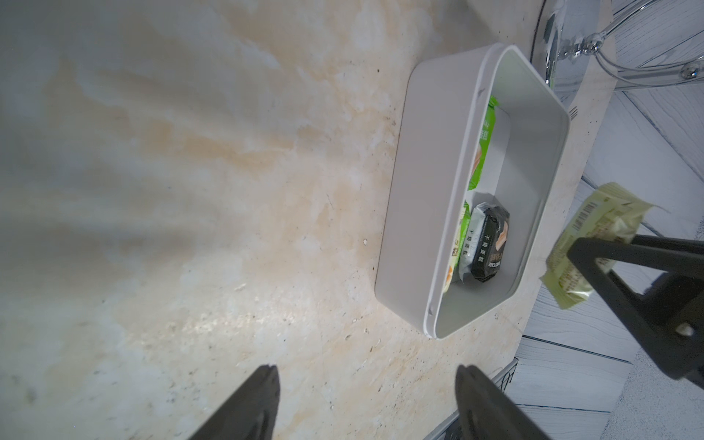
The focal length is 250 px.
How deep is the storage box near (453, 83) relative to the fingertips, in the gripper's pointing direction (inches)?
4.0 in
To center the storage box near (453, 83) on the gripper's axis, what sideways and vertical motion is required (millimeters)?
right by 56 mm, then up by 94 mm
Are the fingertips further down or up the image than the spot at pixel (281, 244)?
down
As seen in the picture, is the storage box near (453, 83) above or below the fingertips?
above
